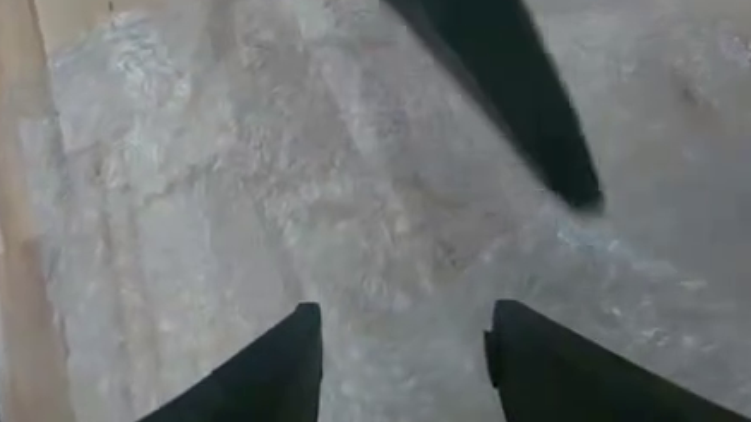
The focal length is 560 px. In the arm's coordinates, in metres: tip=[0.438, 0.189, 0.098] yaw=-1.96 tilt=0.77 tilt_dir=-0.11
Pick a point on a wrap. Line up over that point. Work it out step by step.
Wrap: pixel (402, 259)
Spot straight below the gripper: (452, 376)
Gap right in the image: about -0.017 m
Gap up in the image: about 0.045 m
Image right, in the arm's axes = (cos(yaw), sin(yaw)) = (cos(-1.96), sin(-1.96)) = (-0.379, -0.925)
Image up, in the arm's axes = (-sin(yaw), cos(yaw)) = (0.925, -0.379)
Move = gap right * image right + gap up * image up = -0.017 * (-0.379, -0.925) + 0.045 * (0.925, -0.379) = (0.048, -0.001) m
New position = tip + move = (0.438, 0.189) + (0.048, -0.001) = (0.486, 0.188) m
Length of the move = sqrt(0.048^2 + (-0.001)^2) = 0.048 m
Already lined up (within 0.02 m)? 0.048 >= 0.02, so no
